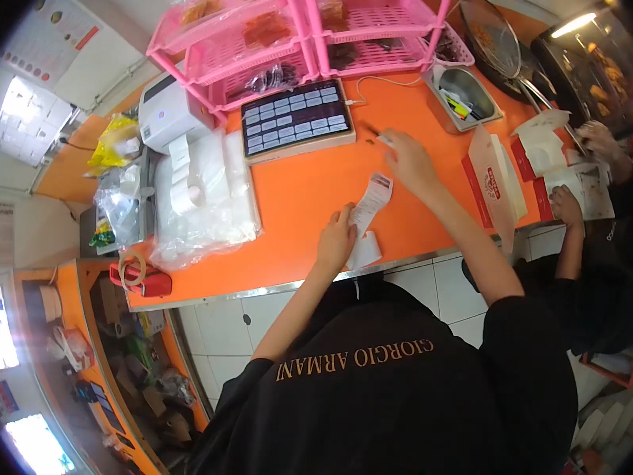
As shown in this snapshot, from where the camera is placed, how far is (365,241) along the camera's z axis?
50.8cm

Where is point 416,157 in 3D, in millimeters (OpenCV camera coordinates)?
(165, -133, 362)

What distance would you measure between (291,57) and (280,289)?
0.65m

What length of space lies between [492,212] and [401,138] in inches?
10.17

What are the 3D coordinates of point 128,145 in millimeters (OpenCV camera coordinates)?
(-532, -258, 493)

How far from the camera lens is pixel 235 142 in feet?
1.86

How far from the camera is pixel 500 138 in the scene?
0.53 m

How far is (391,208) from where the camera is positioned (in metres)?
0.58

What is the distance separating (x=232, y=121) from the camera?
59.5 centimetres

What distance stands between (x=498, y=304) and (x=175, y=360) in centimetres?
235.3

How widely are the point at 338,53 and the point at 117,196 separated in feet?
2.47

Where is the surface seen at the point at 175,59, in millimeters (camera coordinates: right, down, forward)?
(-448, -560, 510)

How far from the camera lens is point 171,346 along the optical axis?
1367 mm

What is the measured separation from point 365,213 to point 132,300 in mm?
803

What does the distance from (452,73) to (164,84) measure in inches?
30.44

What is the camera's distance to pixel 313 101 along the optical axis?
20.23 inches

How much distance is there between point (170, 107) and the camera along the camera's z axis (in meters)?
0.46

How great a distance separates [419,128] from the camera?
1.901 ft
